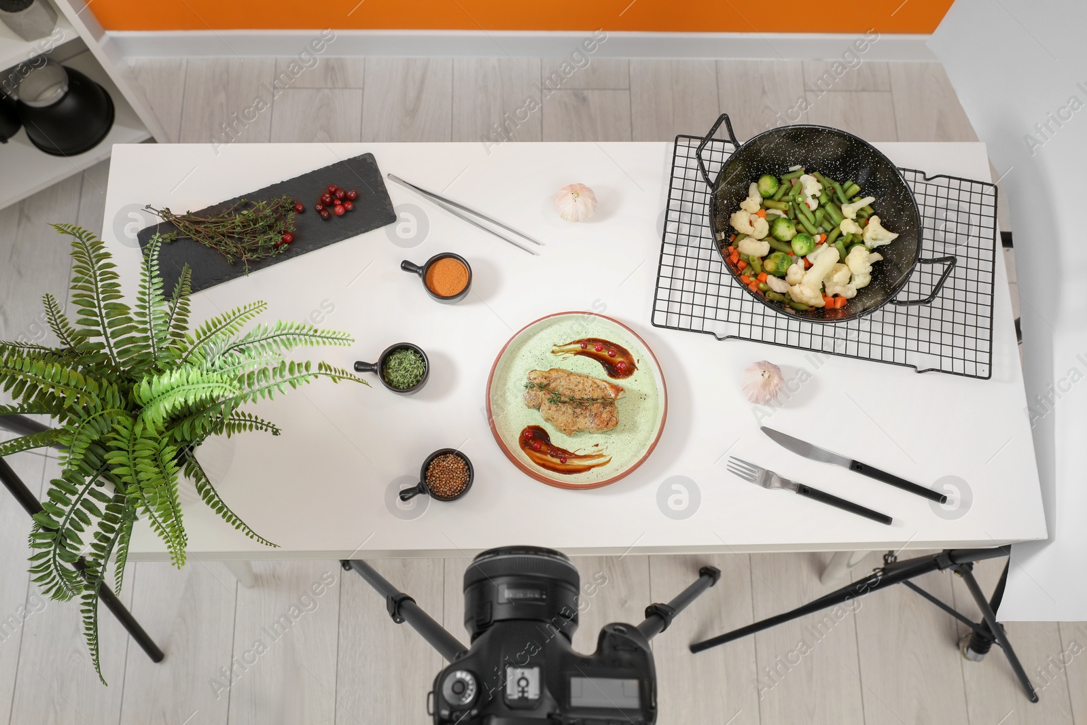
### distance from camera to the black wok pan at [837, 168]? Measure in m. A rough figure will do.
The depth of the black wok pan at [837, 168] is 1.11 metres.

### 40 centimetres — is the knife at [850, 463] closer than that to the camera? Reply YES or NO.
NO

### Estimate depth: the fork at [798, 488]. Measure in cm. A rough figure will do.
The distance from the camera to the fork at [798, 488] is 106 centimetres.

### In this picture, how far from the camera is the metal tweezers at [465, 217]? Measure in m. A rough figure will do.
The distance from the camera to the metal tweezers at [465, 217] is 1.15 metres.

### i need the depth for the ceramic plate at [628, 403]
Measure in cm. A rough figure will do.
Looking through the camera, the ceramic plate at [628, 403] is about 108 centimetres away.

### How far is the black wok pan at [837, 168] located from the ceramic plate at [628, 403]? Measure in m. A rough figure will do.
A straight line from the black wok pan at [837, 168] to the ceramic plate at [628, 403] would be 0.39 metres long.

